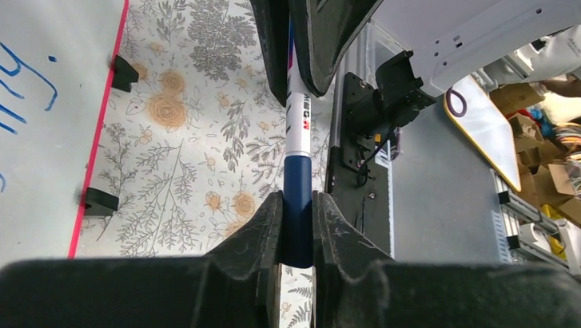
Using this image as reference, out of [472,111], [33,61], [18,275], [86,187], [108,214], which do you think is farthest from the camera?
[472,111]

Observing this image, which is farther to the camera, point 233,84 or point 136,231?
point 233,84

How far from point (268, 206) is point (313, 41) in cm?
6.8

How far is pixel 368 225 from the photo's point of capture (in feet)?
1.692

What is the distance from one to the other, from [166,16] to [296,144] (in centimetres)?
40.4

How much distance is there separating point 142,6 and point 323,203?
429mm

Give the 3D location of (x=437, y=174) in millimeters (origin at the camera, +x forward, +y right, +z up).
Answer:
(684, 299, -21)

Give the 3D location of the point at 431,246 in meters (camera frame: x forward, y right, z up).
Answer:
(0.588, 0.247, -0.145)

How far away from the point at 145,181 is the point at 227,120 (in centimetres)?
13.3

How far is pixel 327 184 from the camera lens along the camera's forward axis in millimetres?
508

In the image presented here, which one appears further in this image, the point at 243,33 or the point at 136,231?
the point at 243,33

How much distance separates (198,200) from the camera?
0.386 meters

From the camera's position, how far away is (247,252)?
79 millimetres

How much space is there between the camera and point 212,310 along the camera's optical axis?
0.044 m

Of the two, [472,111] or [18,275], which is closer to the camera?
[18,275]

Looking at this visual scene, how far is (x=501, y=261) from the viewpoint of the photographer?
0.704m

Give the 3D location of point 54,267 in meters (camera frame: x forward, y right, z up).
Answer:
(0.035, -0.023, -0.010)

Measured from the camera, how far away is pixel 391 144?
62.8 cm

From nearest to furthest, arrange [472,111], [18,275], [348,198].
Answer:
[18,275] < [348,198] < [472,111]

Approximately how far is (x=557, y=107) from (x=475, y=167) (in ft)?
9.865

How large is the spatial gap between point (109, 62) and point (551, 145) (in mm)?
3419

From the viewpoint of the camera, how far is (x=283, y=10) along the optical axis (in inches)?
5.85

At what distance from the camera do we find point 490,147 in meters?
0.868
